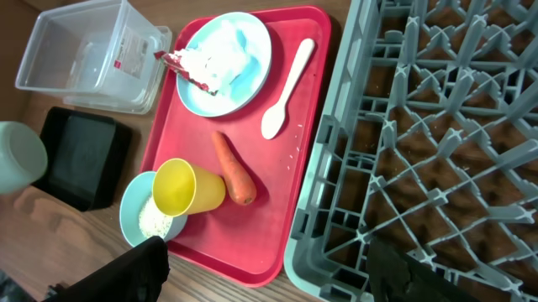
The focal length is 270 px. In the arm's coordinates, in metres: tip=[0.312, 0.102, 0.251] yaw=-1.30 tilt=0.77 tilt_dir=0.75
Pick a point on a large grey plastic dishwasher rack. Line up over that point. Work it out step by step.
Large grey plastic dishwasher rack: pixel (464, 75)
Spot straight below the gripper: (353, 227)
Error right in the image ≈ 0.108 m
Error up in the image ≈ 0.128 m
Image right, in the arm's axes = (cos(yaw), sin(yaw)) = (cos(-1.30), sin(-1.30)) = (0.267, -0.964)
Image up, in the arm's axes = (-sin(yaw), cos(yaw)) = (0.964, 0.267)
Move = error right * image right + error up * image up = 0.108 * (0.267, -0.964) + 0.128 * (0.964, 0.267) = (0.152, -0.070) m
Goal = tip + move = (0.312, 0.102) + (0.152, -0.070) = (0.464, 0.032) m
Length of the move = sqrt(0.152^2 + (-0.070)^2) = 0.167 m
Already lined up (within 0.02 m)? 0.167 >= 0.02, so no
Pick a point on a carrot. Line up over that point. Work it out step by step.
Carrot: pixel (239, 184)
Spot straight below the gripper: (353, 227)
Error right in the image ≈ -0.145 m
Error up in the image ≈ 0.055 m
Image right, in the arm's axes = (cos(yaw), sin(yaw)) = (cos(-1.30), sin(-1.30)) = (0.267, -0.964)
Image up, in the arm's axes = (-sin(yaw), cos(yaw)) = (0.964, 0.267)
Move = error right * image right + error up * image up = -0.145 * (0.267, -0.964) + 0.055 * (0.964, 0.267) = (0.014, 0.154) m
Goal = tip + move = (0.312, 0.102) + (0.014, 0.154) = (0.326, 0.256) m
Length of the move = sqrt(0.014^2 + 0.154^2) = 0.155 m
Already lined up (within 0.02 m)? 0.155 >= 0.02, so no
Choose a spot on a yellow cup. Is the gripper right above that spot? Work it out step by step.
Yellow cup: pixel (176, 190)
Spot straight below the gripper: (353, 227)
Error right in the image ≈ -0.228 m
Error up in the image ≈ 0.046 m
Image right, in the arm's axes = (cos(yaw), sin(yaw)) = (cos(-1.30), sin(-1.30)) = (0.267, -0.964)
Image up, in the arm's axes = (-sin(yaw), cos(yaw)) = (0.964, 0.267)
Move = error right * image right + error up * image up = -0.228 * (0.267, -0.964) + 0.046 * (0.964, 0.267) = (-0.017, 0.232) m
Goal = tip + move = (0.312, 0.102) + (-0.017, 0.232) = (0.295, 0.334) m
Length of the move = sqrt((-0.017)^2 + 0.232^2) = 0.233 m
Lined up (within 0.02 m)? 0.233 >= 0.02, so no
